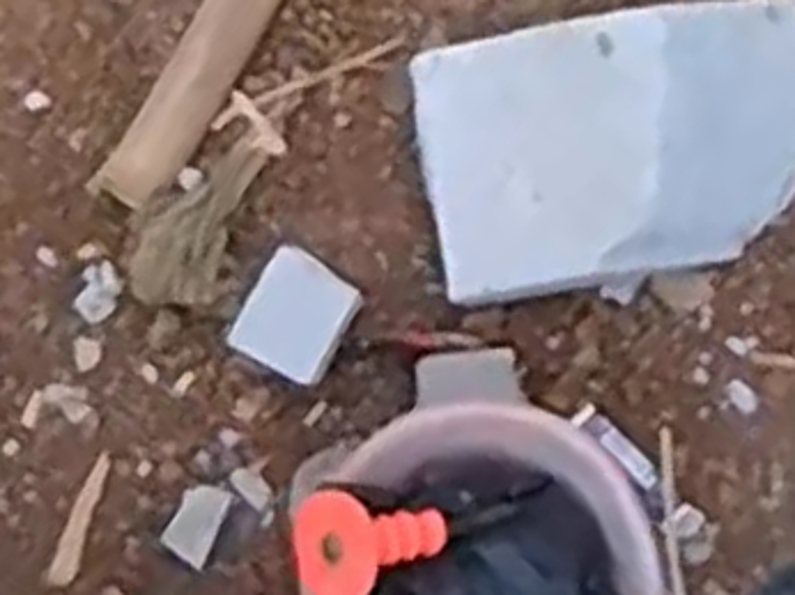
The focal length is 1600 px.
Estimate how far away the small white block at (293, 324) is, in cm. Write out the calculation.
Endpoints: (324, 263), (265, 369)
Actual size ≈ 9.8 cm
Size in pixels = √((324 - 265)² + (369 - 263)²) = 121 px
Depth = focal length · actual size / size in pixels = 1600 · 9.8 / 121 = 129.6 cm
